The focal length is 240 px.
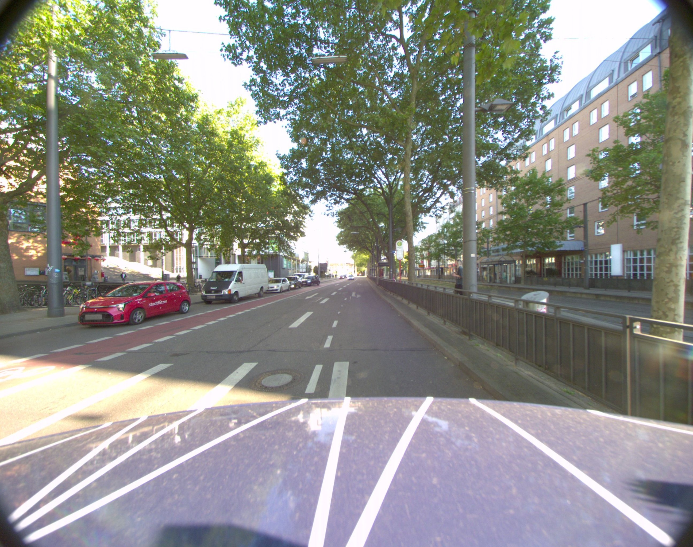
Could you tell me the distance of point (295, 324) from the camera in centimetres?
824

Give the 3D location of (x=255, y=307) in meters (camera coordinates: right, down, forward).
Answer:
(-4.95, 1.69, 13.02)

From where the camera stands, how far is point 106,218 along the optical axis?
65.5ft

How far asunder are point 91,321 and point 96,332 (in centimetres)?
52

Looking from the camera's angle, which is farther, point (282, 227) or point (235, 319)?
point (282, 227)

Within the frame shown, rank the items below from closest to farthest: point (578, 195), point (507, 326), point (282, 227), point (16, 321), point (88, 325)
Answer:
point (507, 326) < point (88, 325) < point (16, 321) < point (282, 227) < point (578, 195)

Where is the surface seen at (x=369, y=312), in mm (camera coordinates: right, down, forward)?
(884, 1541, 10198)

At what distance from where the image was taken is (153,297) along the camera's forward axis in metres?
9.14

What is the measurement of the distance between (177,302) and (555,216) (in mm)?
31429

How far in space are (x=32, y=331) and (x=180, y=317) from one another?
13.1 feet

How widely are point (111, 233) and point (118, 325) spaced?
2063cm

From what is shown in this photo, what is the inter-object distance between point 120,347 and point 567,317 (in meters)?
13.1

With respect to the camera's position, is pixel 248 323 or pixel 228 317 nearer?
pixel 248 323

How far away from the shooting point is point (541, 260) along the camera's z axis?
127 ft

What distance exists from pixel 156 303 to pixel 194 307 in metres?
5.07

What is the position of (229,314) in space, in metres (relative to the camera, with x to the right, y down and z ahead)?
(-5.30, 1.73, 10.92)

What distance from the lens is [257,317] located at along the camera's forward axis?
1011cm

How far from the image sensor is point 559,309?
1080 cm

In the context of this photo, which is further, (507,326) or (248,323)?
(248,323)

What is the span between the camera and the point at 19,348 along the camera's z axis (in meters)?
6.37

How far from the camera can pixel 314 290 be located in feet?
83.5

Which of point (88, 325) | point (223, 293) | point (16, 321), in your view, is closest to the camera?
point (88, 325)

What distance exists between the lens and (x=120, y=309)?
792 centimetres
